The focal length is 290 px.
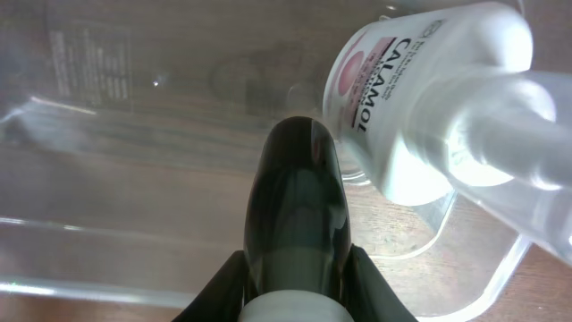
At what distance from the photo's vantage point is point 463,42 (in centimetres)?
7.5

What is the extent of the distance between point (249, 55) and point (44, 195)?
17.3 centimetres

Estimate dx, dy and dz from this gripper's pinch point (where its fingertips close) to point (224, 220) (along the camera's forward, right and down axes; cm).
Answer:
(11.7, -4.3, 0.9)

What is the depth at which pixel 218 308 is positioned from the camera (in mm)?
62

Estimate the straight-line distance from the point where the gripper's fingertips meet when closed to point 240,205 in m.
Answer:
0.116

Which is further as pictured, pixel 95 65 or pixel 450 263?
pixel 450 263

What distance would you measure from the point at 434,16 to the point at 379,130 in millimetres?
38

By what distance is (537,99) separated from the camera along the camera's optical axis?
65mm

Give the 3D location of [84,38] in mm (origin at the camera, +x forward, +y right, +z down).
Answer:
(164, -113, -69)

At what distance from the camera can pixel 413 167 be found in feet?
0.303

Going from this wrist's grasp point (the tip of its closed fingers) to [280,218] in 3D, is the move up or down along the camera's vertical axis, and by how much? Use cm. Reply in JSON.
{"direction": "up", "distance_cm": 1.7}

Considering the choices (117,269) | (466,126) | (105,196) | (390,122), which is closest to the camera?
(466,126)

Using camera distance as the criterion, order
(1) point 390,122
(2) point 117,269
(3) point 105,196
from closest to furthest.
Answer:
(1) point 390,122 → (3) point 105,196 → (2) point 117,269

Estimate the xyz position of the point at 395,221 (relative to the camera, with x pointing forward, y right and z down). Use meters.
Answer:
(0.215, 0.083, 0.046)

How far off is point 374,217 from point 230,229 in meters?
0.106

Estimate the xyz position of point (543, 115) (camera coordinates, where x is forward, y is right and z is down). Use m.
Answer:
(0.065, 0.059, -0.010)

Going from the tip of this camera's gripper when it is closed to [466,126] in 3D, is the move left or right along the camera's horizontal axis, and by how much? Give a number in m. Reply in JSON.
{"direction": "right", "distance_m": 0.045}

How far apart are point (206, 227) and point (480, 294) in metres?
0.237

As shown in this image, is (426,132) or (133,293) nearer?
(426,132)

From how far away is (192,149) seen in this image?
0.190 meters

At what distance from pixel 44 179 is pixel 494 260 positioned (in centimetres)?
34.2

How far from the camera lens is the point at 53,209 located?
0.672 feet

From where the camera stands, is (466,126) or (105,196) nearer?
(466,126)

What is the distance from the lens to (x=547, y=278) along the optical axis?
0.240 m

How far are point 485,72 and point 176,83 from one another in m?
0.156

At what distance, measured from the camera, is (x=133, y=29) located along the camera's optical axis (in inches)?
6.39

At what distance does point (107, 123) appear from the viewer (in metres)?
0.182
